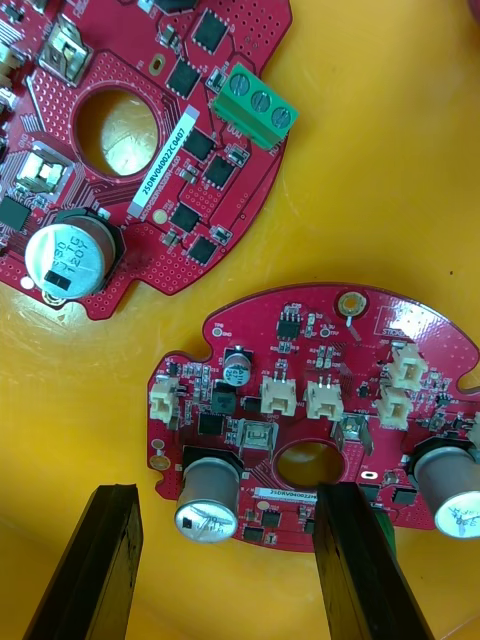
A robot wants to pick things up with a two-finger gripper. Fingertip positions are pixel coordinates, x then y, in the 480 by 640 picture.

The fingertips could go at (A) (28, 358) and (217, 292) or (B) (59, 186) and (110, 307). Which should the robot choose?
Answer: B

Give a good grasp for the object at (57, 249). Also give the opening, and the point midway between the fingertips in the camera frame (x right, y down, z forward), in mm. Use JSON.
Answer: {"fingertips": [[14, 184], [136, 309]], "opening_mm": 38, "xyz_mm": [-35, -14, 92]}

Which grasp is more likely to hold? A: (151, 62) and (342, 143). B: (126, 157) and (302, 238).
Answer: A

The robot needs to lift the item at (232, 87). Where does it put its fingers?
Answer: [[209, 176], [293, 44]]

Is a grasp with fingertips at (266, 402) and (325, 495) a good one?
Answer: No

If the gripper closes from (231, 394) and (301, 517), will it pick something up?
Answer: No

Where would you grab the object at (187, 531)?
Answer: [[143, 475], [279, 491]]

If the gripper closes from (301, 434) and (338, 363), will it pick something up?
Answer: Yes

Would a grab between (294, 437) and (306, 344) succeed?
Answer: Yes

